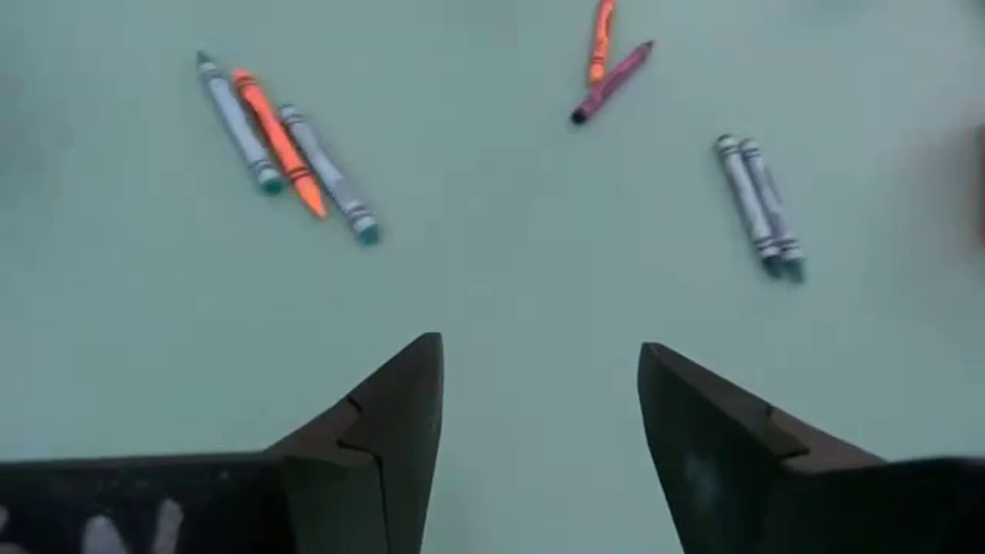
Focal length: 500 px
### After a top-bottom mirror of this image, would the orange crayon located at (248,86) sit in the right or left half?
Left.

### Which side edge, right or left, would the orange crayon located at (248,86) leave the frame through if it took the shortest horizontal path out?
Left.

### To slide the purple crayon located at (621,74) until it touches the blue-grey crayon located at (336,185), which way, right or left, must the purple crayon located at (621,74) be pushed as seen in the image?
Left.

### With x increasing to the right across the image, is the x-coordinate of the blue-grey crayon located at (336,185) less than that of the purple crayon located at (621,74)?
Yes.

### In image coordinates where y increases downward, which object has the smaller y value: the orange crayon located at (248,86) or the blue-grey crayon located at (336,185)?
The orange crayon.

